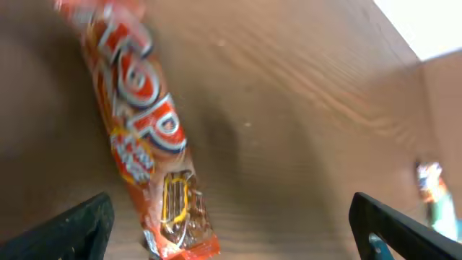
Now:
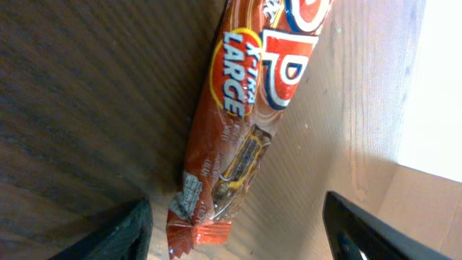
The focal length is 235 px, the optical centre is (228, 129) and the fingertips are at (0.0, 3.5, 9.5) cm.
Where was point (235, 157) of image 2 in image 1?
[164, 203]
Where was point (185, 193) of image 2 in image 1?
[149, 243]
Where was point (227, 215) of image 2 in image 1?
[193, 238]
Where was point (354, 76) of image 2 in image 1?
[273, 53]
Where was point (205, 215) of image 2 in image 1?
[166, 250]
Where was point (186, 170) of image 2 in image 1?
[141, 230]
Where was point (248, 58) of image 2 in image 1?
[127, 145]
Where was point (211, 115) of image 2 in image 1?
[134, 189]
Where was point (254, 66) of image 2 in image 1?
[133, 147]
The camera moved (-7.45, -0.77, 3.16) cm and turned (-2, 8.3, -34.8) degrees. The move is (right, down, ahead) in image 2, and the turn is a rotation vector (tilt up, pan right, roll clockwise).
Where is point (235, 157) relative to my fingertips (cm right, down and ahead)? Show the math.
In image 1: (164, 203)
Lens distortion: small
With the camera's turn undone = (164, 203) rotated by (2, -8.3, 34.8) degrees = (97, 136)
Disparity in x = 97 - 235 = -138 px
Pixels from centre = 97 - 228 = -131 px
Depth = (focal length * move right - pixels from centre * move ahead) / disparity = (235 * (-7.45) - (-131) * 3.16) / (-138) = (-1750.75 - (-413.96)) / (-138) = -1336.79 / (-138) = 9.7 cm
Right of the camera = (x - centre x) * depth / focal length = (235 - 228) * 9.7 / 235 = 0.3 cm
Down from the camera = (y - centre y) * depth / focal length = (157 - 129) * 9.7 / 235 = 1.2 cm
Offset = (right, down, depth) - fingertips = (0.3, 1.2, 9.7) - (0.0, 3.5, 9.5) = (0.3, -2.3, 0.2) cm
Between the fingers? no
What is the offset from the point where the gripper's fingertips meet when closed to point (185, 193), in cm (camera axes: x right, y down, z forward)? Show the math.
In image 1: (149, 243)
Lens distortion: small
With the camera's turn undone = (149, 243) rotated by (2, -8.3, 34.8) degrees = (58, 162)
Disparity in x = 58 - 185 = -127 px
Pixels from centre = 58 - 228 = -170 px
Depth = (focal length * move right - pixels from centre * move ahead) / disparity = (235 * (-7.45) - (-170) * 3.16) / (-127) = (-1750.75 - (-537.2)) / (-127) = -1213.55 / (-127) = 9.6 cm
Right of the camera = (x - centre x) * depth / focal length = (185 - 228) * 9.6 / 235 = -1.8 cm
Down from the camera = (y - centre y) * depth / focal length = (193 - 129) * 9.6 / 235 = 2.6 cm
Offset = (right, down, depth) - fingertips = (-1.8, 2.6, 9.6) - (0.0, 3.5, 9.5) = (-1.8, -0.9, 0.1) cm
Between the fingers? yes
